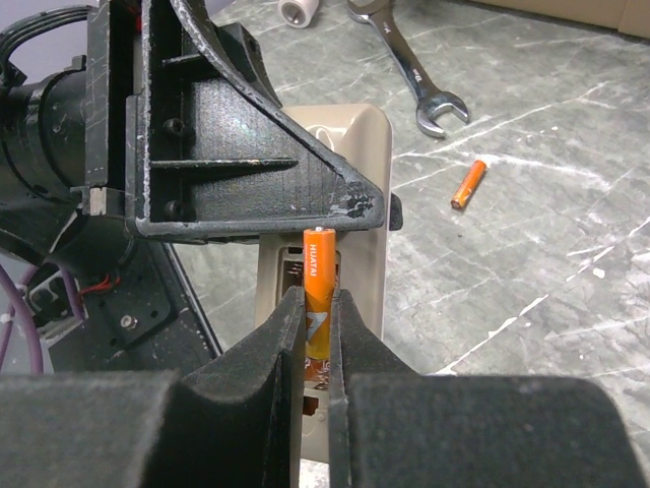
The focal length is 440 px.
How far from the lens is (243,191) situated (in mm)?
157

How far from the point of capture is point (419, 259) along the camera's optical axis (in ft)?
1.10

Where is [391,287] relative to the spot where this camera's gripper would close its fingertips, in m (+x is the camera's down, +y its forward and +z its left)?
(0.015, 0.182, -0.052)

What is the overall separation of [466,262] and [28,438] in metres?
0.32

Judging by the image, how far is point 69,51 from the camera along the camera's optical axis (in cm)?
54.7

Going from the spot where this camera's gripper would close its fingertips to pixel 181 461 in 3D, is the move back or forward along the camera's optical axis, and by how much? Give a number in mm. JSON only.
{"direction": "back", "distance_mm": 112}

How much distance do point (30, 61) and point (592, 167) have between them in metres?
0.61

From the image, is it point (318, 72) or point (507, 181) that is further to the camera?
point (318, 72)

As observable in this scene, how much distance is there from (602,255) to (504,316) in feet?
0.27

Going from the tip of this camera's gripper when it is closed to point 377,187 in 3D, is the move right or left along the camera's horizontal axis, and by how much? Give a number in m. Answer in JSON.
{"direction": "right", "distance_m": 0.019}

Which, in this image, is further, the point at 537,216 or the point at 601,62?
the point at 601,62

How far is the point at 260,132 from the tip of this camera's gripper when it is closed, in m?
0.06

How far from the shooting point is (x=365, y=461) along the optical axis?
0.03m

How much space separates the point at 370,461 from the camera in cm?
2.9

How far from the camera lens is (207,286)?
378 mm

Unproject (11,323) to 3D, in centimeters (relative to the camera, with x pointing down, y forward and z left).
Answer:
(7.3, 40.8, 28.7)

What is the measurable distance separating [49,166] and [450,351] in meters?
0.25

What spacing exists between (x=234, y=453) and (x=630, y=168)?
369 mm

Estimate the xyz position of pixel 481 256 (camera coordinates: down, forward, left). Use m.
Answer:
(0.009, 0.323, -0.116)

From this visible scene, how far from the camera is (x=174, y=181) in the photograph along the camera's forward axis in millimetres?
159

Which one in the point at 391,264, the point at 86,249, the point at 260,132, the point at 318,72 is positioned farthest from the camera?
the point at 318,72

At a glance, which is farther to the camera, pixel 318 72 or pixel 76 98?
pixel 318 72

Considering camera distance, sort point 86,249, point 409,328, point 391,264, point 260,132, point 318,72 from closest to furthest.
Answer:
point 260,132 → point 409,328 → point 391,264 → point 86,249 → point 318,72

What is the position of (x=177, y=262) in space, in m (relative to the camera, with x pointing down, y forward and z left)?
(0.017, 0.397, 0.131)

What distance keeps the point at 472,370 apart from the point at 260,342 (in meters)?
0.23

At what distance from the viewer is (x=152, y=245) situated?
0.40 metres

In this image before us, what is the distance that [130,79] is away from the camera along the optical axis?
0.17 metres
